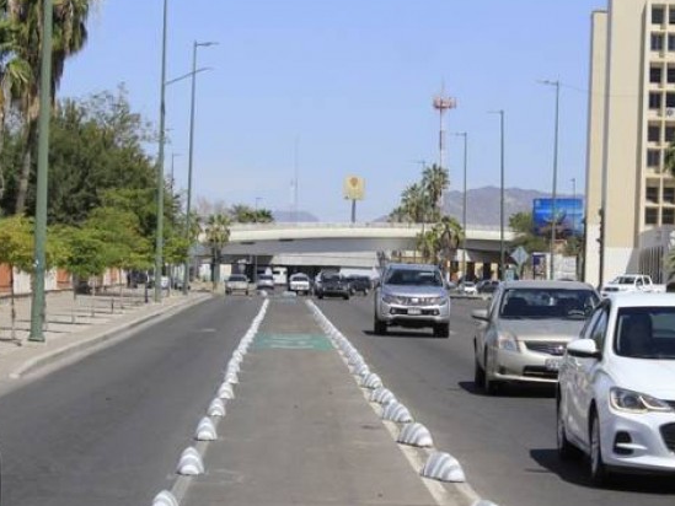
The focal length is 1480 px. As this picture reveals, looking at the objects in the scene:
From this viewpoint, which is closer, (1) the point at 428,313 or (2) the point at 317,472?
(2) the point at 317,472

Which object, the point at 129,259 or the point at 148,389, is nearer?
the point at 148,389

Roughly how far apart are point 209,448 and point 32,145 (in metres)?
47.4

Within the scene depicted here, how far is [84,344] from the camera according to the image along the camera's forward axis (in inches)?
1260

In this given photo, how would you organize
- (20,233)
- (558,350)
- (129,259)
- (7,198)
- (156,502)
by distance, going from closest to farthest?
1. (156,502)
2. (558,350)
3. (20,233)
4. (129,259)
5. (7,198)

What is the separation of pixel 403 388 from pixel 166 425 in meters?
6.64

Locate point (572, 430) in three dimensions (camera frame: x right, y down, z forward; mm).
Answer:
(2209, 1672, 13988)

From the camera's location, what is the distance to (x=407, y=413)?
17.6 meters

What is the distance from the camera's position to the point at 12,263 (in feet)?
106

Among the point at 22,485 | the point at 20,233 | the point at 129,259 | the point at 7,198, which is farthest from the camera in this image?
the point at 7,198

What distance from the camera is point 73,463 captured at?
13.7 m

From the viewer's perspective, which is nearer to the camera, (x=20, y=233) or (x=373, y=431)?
(x=373, y=431)

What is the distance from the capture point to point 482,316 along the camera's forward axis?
23.8 m

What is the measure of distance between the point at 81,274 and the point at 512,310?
20.9 metres

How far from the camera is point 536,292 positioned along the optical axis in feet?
77.2

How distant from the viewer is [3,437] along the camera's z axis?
51.3 ft

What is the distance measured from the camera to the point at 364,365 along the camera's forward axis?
2620 cm

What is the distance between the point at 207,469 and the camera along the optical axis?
13.3 m

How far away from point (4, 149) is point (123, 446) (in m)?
53.0

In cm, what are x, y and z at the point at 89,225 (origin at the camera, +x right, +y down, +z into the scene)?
(-844, -94, 5028)

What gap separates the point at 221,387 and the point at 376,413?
3.45m

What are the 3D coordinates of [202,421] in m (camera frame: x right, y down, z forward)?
(-1.48, 1.85, 16.14)

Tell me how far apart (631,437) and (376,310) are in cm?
2921
